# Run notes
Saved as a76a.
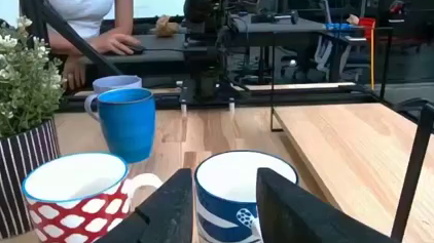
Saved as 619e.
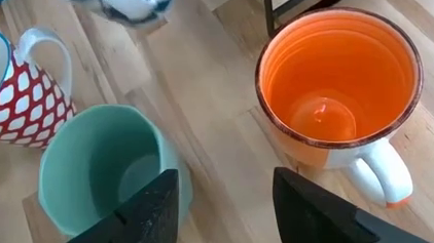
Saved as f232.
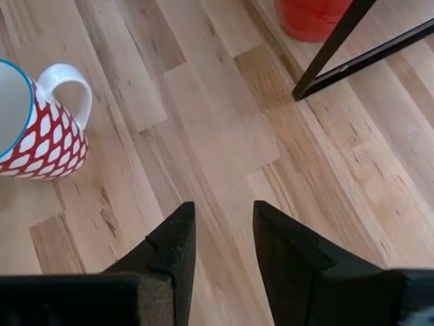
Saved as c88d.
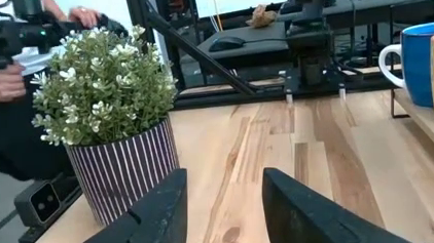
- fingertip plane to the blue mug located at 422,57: 0.341 meters.
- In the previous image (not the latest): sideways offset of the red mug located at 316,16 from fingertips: 0.087 meters right.
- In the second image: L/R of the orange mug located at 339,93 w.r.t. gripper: Right.
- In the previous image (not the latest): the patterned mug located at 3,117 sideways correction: 0.174 meters left.
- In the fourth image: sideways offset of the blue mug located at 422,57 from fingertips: 0.283 meters right.
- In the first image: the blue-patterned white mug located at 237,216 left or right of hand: Right.
